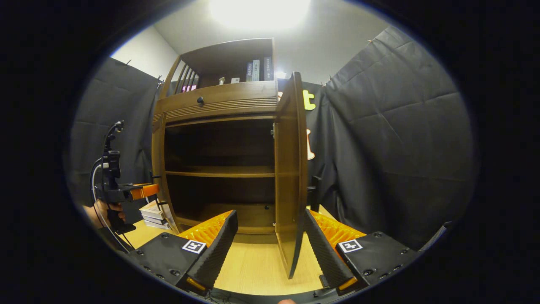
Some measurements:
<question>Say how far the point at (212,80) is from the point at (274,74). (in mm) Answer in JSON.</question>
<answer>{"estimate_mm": 623}</answer>
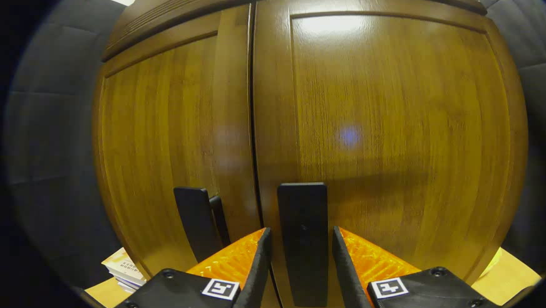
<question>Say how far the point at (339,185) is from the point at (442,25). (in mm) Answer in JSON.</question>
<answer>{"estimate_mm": 198}</answer>
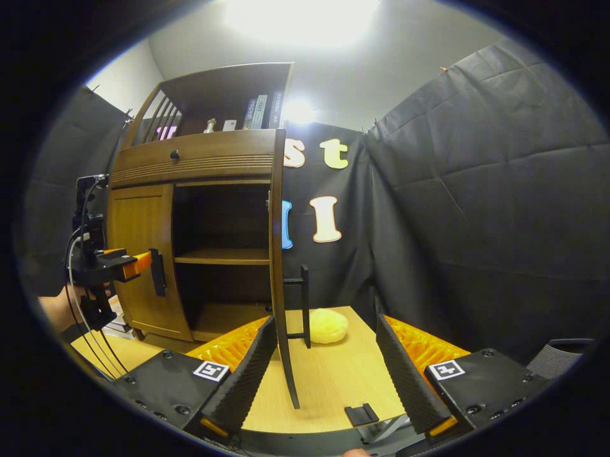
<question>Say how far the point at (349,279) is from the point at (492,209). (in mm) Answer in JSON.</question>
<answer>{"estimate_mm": 1091}</answer>
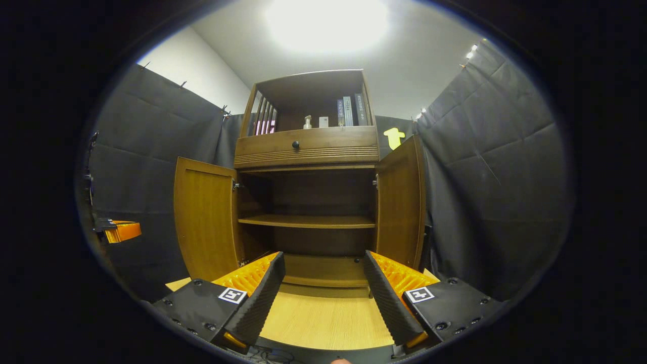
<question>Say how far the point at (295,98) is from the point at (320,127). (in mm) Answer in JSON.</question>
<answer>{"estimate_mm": 300}</answer>
